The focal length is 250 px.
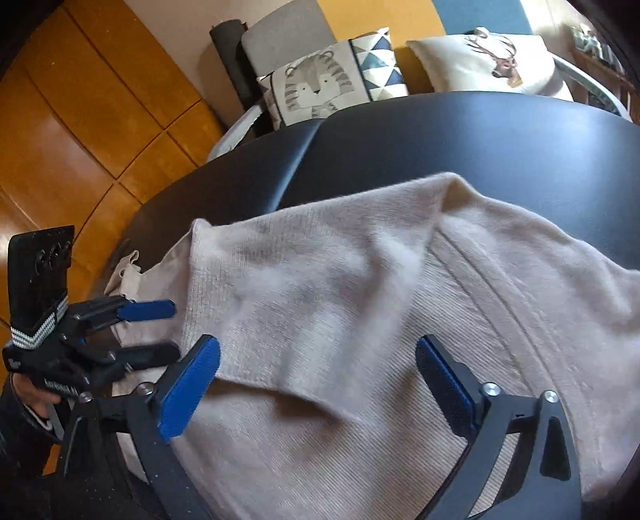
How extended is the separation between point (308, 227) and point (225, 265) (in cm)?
8.2

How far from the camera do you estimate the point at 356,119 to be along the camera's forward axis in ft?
1.10

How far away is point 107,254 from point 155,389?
1.08 meters

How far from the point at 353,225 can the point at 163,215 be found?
0.56 m

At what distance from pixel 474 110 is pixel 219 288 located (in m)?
0.38

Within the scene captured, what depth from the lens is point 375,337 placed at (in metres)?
0.13

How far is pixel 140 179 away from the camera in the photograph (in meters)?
0.89

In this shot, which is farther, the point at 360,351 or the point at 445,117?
the point at 445,117

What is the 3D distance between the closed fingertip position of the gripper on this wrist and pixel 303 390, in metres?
0.04

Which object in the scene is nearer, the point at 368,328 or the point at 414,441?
the point at 414,441

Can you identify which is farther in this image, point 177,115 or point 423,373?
point 177,115

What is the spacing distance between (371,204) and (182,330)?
20.8 cm

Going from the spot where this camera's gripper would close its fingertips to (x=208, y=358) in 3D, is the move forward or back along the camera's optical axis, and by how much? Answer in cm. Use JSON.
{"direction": "back", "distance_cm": 2.8}

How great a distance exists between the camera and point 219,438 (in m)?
0.14

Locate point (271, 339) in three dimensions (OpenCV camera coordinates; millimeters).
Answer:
(-30, 48, 161)

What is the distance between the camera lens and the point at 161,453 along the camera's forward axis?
0.04 m

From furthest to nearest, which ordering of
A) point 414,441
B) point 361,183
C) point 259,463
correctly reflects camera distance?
point 361,183, point 259,463, point 414,441

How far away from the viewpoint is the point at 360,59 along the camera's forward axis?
552mm

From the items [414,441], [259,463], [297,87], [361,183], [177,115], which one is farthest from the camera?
[177,115]

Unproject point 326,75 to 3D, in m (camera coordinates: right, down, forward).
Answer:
(0.035, -0.627, 0.624)

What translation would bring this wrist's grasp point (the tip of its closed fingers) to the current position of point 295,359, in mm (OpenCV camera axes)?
(-14, 19, 15)

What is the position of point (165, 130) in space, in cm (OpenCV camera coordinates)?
(-78.2, -71.8, 96.4)

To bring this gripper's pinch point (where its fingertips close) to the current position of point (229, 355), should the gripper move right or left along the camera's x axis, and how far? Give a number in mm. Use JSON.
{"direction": "left", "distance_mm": 64}

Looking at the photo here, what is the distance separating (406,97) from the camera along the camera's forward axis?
0.32 meters

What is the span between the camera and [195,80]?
1.02 meters

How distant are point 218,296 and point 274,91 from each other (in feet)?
2.80

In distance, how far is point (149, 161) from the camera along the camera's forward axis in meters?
0.92
